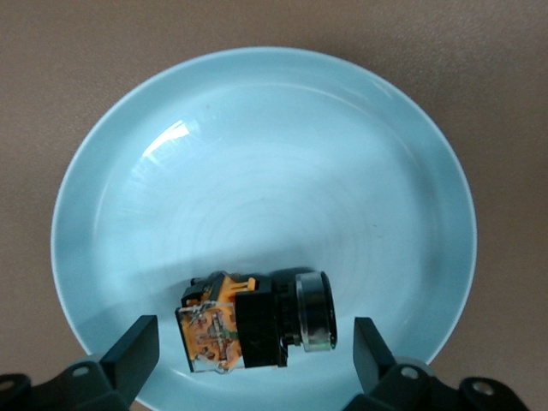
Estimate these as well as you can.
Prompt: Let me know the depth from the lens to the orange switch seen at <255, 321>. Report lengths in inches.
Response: About 5.4 inches from the camera.

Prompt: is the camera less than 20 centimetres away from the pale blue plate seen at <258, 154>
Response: Yes.

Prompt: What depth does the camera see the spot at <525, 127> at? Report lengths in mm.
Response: The depth is 155 millimetres.

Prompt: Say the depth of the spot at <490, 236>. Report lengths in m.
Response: I'd estimate 0.170 metres.

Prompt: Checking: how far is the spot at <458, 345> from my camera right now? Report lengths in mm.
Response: Close to 188 millimetres.

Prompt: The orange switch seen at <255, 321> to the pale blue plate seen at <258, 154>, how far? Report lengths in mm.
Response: Roughly 71 millimetres.

